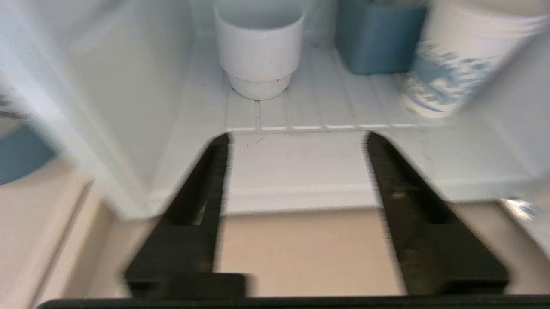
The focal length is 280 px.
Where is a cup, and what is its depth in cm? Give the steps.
Position in the image: (258, 49)
Edges: (218, 50), (300, 50)
Size in the image = 300 − 218 = 82 px
Physical size ≈ 7.6 cm
Distance = focal length × physical size ÷ size in the image = 280 × 7.6 ÷ 82 = 26.0 cm
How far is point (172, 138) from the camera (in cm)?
25.2
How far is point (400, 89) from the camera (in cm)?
29.7
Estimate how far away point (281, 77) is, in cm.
26.0
